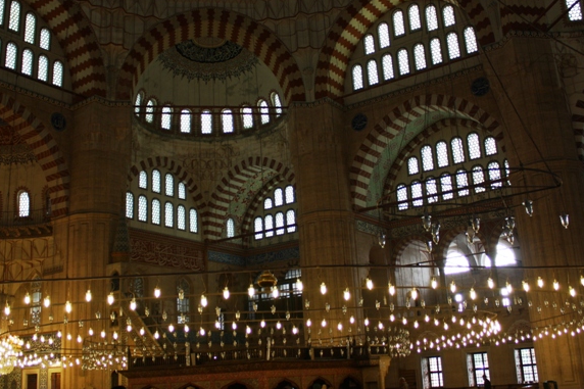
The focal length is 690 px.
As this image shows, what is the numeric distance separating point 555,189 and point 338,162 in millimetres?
6425

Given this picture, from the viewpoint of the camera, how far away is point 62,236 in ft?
63.7

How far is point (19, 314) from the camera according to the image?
893 inches

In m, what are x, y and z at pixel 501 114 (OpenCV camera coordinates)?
(5.48, -2.09, 18.22)

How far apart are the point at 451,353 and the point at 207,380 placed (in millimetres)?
15009

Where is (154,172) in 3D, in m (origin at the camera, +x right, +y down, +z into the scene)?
(-5.17, -0.85, 25.84)

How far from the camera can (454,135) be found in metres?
24.6

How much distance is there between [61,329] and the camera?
19115mm

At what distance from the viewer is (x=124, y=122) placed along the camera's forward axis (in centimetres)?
2024

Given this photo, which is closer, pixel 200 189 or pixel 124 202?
pixel 124 202

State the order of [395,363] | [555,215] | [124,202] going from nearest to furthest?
[555,215] → [124,202] → [395,363]

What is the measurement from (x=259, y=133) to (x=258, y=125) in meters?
0.39

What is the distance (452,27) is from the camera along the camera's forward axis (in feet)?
69.2

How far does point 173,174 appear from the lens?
26.5m

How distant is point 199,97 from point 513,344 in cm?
1455

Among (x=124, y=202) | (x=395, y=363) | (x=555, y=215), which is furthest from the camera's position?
(x=395, y=363)

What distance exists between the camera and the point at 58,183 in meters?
19.6

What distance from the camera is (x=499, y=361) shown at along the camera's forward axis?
24.1 meters

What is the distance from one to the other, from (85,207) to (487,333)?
12592 mm

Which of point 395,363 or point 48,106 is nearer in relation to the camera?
point 48,106

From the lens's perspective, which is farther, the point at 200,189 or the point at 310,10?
the point at 200,189

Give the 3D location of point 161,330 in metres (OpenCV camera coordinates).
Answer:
(-4.24, 4.41, 22.44)

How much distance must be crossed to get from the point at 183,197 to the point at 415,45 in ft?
34.8
